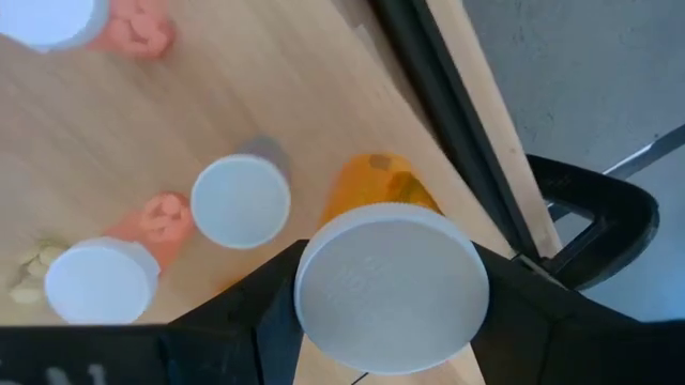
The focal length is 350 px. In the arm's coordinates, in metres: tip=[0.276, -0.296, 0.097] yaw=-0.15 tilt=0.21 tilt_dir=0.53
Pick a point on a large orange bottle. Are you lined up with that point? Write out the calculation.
Large orange bottle: at (377, 231)
Going straight down, the gripper lands at: (379, 252)
Offset right in the image ~ -0.008 m
Offset up in the image ~ 0.018 m
Image right, in the arm's axes = (cos(yaw), sin(yaw)) = (cos(-0.15), sin(-0.15)) = (0.989, -0.149)
Image up, in the arm's axes = (-sin(yaw), cos(yaw)) = (0.149, 0.989)
Move = offset right * image right + offset up * image up = -0.008 * (0.989, -0.149) + 0.018 * (0.149, 0.989) = (-0.005, 0.019) m
Goal = tip + move = (0.276, -0.296) + (-0.005, 0.019) = (0.271, -0.277) m
Distance to move = sqrt((-0.005)**2 + 0.019**2) = 0.01965 m
Lined up (within 0.02 m)? 0.01965 < 0.02, so yes
